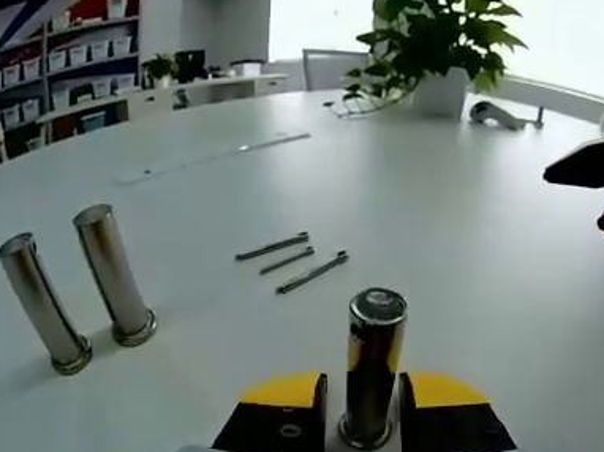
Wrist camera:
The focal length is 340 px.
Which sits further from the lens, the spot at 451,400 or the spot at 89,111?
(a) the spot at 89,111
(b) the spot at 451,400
a
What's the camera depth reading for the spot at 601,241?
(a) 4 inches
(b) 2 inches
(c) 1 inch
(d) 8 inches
d
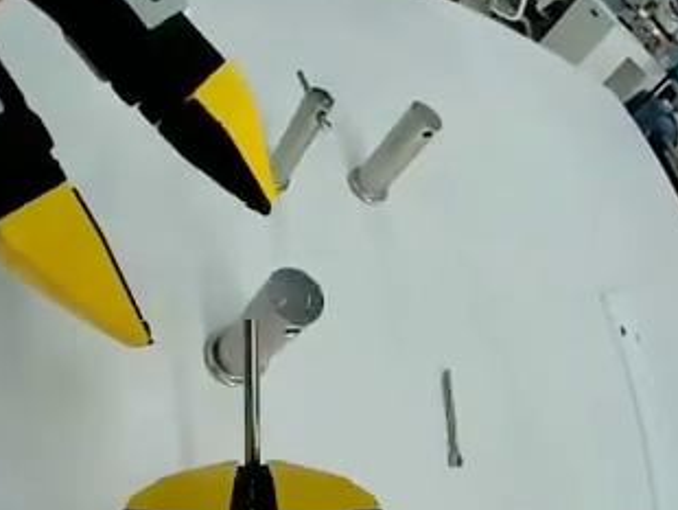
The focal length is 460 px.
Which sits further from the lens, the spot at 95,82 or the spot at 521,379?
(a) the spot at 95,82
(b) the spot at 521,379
b
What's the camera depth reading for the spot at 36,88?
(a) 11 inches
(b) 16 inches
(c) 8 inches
c
